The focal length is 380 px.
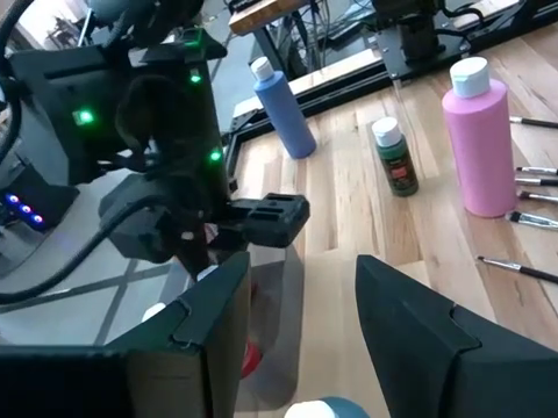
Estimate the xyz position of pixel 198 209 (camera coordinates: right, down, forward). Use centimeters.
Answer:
(-6.0, 0.0, 28.0)

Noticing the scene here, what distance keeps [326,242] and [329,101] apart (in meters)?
0.324

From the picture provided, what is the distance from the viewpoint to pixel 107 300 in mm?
2079

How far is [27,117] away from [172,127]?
87 mm

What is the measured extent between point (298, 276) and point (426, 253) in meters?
0.142

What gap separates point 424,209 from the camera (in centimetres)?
43.8

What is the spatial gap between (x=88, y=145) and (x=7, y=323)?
2839mm

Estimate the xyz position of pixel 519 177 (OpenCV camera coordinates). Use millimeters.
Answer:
(260, -35, 410)

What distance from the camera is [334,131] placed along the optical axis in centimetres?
63.9

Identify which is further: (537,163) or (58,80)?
(537,163)

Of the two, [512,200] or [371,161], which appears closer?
[512,200]

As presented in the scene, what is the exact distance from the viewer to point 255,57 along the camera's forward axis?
7.569 ft

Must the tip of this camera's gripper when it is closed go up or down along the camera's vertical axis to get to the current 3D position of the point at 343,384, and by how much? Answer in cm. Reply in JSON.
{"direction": "down", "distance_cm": 14.0}

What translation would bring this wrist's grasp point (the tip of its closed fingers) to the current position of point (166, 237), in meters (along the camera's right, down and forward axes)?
(-0.085, 0.000, 0.148)

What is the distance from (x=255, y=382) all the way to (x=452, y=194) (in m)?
0.298

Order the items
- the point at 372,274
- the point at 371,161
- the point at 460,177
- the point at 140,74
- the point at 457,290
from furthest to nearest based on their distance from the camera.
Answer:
the point at 371,161 > the point at 460,177 > the point at 457,290 > the point at 140,74 > the point at 372,274

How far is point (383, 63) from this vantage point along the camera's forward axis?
683 mm

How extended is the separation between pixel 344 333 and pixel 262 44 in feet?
5.113

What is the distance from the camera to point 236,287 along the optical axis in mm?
82

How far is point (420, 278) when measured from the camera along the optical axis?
382 mm

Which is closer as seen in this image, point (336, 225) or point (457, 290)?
point (457, 290)

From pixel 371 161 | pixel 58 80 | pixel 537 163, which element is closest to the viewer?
pixel 58 80

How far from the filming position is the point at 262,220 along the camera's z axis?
279 millimetres

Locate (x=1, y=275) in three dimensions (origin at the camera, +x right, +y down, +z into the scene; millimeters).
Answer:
(-2212, 533, 2920)

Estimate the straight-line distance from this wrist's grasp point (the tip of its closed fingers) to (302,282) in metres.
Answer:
0.340

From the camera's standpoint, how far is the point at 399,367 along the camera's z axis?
79 millimetres

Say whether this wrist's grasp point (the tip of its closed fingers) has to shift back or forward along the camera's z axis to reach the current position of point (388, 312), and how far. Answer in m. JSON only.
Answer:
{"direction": "back", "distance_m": 0.027}
